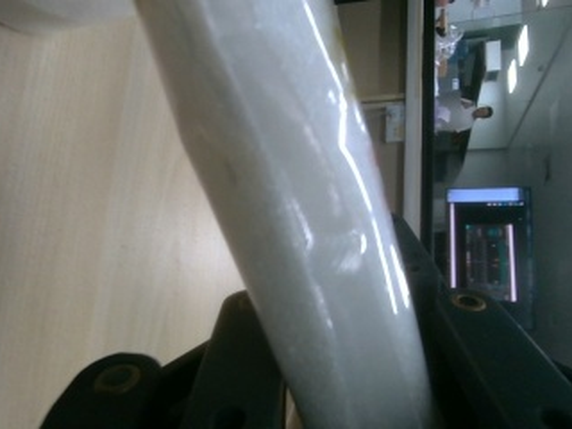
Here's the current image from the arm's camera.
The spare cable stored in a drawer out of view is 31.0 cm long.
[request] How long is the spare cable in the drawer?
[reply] The spare cable is 31.0 cm long.
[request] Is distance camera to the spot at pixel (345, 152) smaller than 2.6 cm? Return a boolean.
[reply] false
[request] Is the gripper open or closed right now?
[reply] The gripper's dark fingers are apart, so it is open at least partway, with the long whitish object in front of them.
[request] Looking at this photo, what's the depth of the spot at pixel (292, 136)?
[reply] 5.7 cm
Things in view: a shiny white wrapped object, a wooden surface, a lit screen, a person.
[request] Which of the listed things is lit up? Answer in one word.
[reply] Screen
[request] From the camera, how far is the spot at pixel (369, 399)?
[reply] 6.0 cm
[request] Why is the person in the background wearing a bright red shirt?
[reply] The person's shirt is actually white or pale, not bright red.
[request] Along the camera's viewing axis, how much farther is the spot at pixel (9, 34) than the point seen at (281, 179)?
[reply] 11.2 cm
